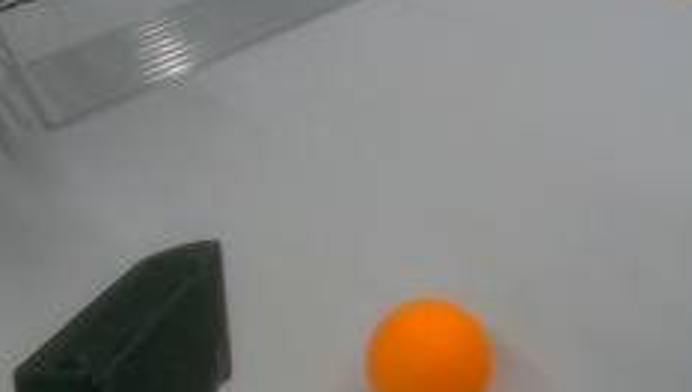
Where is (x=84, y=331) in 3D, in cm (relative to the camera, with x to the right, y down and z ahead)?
(-2.8, 1.5, 7.2)

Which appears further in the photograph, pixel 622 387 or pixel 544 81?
pixel 544 81

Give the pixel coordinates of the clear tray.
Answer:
[167, 1]

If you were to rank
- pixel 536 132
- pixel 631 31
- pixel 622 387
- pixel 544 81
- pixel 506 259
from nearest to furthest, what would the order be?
pixel 622 387
pixel 506 259
pixel 536 132
pixel 544 81
pixel 631 31

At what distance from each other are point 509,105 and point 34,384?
0.309m

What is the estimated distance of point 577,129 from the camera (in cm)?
32.0

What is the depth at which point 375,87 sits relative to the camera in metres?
0.373

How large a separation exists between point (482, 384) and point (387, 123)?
0.593ft

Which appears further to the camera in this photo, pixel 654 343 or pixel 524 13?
pixel 524 13

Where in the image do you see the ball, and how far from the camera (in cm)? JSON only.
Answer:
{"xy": [429, 363], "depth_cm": 18.9}

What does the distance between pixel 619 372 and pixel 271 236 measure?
0.508ft

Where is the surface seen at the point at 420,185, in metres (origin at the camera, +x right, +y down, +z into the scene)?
(0.036, -0.005, 0.303)

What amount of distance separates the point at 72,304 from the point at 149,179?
79 mm

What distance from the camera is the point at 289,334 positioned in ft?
0.814

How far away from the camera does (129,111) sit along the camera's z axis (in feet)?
1.273

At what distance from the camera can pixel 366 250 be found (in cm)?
27.6

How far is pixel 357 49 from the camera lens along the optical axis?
410mm

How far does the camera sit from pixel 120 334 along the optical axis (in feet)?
0.233

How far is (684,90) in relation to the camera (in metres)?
0.332
